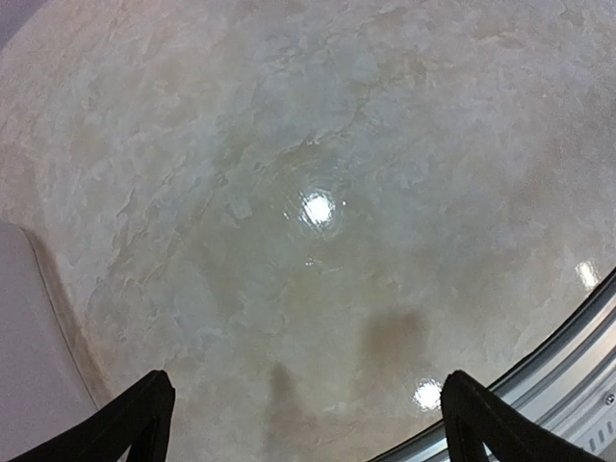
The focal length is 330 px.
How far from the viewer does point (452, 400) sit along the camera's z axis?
3.35 inches

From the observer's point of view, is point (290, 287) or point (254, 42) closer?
point (290, 287)

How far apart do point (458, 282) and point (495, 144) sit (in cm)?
10.3

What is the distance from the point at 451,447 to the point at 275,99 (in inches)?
9.21

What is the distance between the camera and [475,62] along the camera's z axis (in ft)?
0.705

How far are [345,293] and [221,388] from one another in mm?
112

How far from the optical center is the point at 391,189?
0.212 meters

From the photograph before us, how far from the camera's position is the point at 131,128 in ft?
0.817

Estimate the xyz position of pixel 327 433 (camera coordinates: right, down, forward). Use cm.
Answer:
(1.5, 14.3, 19.5)

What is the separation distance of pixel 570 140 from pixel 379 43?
0.566 ft

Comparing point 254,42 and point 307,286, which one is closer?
point 307,286

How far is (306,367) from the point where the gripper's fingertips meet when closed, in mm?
119

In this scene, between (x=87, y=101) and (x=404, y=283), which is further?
(x=87, y=101)

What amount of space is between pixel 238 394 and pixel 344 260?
0.120 m

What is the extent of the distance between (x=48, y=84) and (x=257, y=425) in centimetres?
42.0

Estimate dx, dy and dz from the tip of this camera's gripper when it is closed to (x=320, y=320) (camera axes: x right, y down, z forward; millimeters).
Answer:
(9, 8, 115)

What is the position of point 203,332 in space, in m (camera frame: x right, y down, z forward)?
(-0.072, 0.075, 0.217)

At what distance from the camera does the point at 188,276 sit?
0.734 feet

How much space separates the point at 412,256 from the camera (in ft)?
0.670

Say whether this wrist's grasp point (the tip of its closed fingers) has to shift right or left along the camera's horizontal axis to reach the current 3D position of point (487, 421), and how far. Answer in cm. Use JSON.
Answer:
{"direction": "right", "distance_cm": 4.6}

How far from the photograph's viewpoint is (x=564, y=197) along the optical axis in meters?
0.192

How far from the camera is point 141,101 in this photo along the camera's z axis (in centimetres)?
25.2

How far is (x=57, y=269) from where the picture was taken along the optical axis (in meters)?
0.244

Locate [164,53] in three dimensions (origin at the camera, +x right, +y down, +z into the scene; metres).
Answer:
(-0.131, -0.160, 0.256)

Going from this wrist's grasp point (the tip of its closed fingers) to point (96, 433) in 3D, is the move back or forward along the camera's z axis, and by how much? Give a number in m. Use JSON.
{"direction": "back", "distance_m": 0.038}
